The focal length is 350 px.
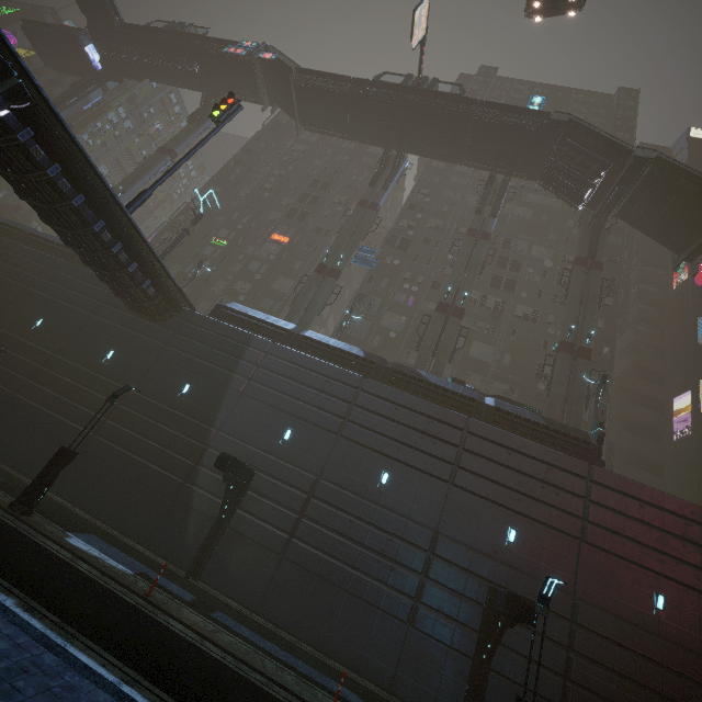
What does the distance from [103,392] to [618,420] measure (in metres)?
41.3

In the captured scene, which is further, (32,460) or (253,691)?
(32,460)

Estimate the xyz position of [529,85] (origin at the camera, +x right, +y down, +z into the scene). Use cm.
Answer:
(2907, -4338, 5725)

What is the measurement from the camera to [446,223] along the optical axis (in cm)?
4212

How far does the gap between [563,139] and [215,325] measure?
31677mm

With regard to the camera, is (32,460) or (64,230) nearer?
(64,230)

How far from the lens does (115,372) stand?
68.2ft

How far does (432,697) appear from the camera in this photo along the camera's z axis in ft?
44.0

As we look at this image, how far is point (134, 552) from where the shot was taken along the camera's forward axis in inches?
583

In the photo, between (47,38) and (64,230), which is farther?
(47,38)

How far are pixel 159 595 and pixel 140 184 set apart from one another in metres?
39.0

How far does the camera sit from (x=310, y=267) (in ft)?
130

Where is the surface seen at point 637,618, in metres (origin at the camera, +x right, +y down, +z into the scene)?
(11.75, 10.94, 14.38)

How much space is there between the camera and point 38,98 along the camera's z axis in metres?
12.4

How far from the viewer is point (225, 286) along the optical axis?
35.9 metres

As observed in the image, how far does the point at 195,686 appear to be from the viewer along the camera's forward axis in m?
7.91

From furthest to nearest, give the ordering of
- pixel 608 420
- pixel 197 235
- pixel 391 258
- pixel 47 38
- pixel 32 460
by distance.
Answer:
1. pixel 47 38
2. pixel 197 235
3. pixel 391 258
4. pixel 608 420
5. pixel 32 460

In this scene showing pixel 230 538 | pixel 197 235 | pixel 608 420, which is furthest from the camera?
pixel 197 235

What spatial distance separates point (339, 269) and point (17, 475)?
23747 mm

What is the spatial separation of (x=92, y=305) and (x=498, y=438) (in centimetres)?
2613

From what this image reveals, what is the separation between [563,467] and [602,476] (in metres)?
1.79

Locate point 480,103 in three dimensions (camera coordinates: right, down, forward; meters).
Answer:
(11.21, -21.34, 30.28)

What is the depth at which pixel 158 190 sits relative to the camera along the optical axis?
2872 inches
